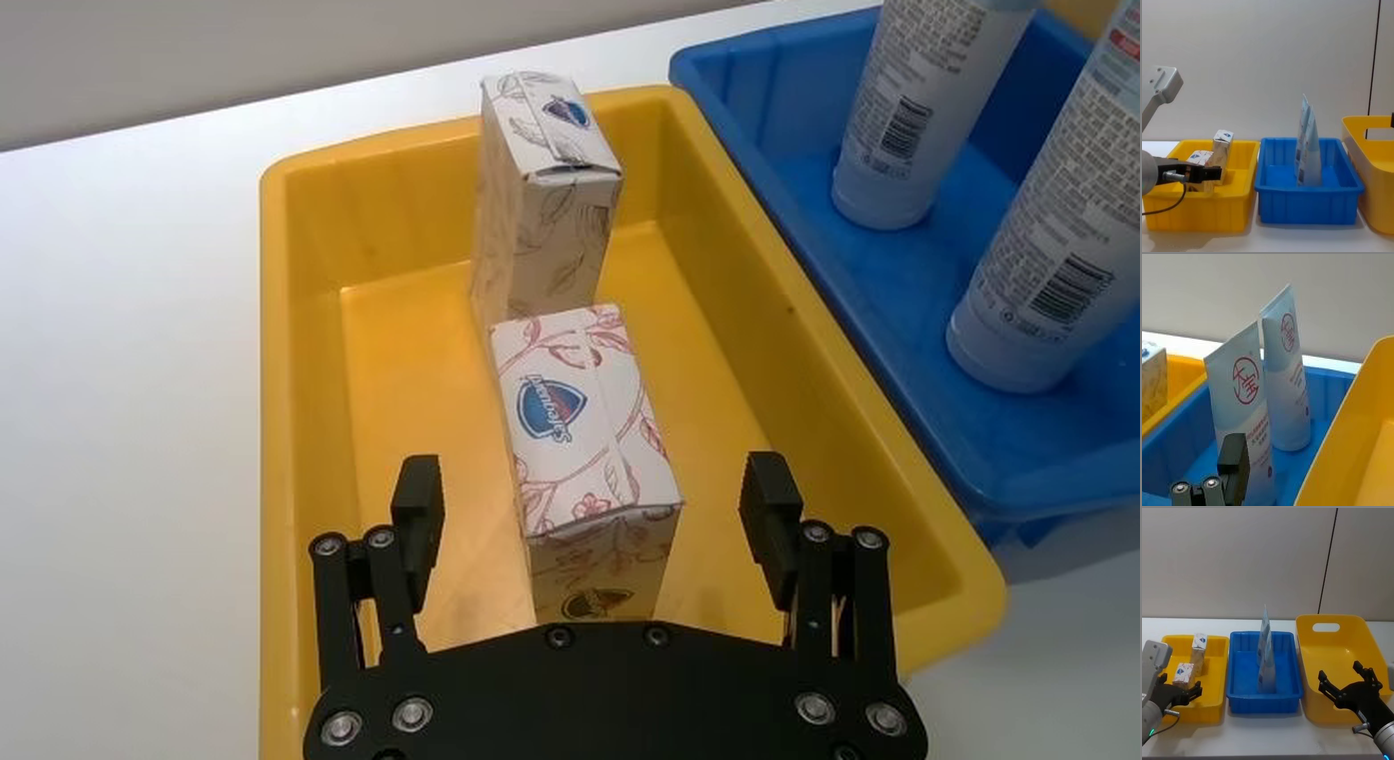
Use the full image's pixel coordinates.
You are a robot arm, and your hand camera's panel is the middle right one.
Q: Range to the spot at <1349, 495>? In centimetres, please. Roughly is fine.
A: 39 centimetres
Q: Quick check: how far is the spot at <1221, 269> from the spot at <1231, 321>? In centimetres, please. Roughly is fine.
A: 9 centimetres
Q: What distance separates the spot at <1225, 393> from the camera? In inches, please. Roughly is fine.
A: 12 inches
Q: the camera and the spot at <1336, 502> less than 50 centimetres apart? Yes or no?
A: yes
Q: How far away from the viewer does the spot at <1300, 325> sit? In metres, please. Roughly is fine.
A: 0.66 metres
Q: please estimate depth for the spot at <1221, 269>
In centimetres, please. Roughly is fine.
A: 67 centimetres
